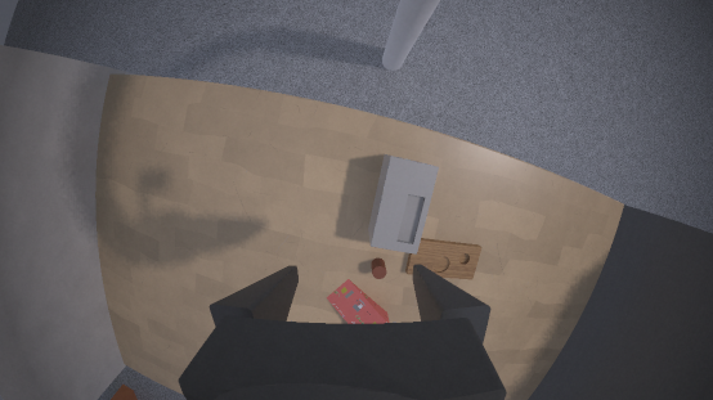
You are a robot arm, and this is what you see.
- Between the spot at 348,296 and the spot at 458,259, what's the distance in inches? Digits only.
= 6.7
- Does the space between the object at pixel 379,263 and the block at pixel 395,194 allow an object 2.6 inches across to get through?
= Nope.
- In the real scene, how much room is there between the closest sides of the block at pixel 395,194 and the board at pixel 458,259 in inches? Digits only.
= 0.3
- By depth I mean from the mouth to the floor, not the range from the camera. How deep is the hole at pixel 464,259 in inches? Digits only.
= 0.3
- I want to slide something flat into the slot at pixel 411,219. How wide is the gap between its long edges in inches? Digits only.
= 0.8
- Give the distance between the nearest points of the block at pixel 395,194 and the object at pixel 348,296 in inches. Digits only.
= 3.2
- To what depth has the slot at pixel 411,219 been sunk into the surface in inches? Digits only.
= 0.3
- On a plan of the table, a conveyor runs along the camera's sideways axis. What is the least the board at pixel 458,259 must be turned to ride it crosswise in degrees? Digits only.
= 82
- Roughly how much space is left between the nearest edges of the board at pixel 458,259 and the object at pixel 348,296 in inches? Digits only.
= 2.7
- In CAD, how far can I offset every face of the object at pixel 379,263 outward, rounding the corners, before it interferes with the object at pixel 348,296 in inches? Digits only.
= 1.5
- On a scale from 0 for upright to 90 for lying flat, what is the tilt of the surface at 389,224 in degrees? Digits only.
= 90
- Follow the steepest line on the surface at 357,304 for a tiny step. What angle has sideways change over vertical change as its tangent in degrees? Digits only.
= 67
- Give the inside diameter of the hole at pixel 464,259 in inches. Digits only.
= 0.7
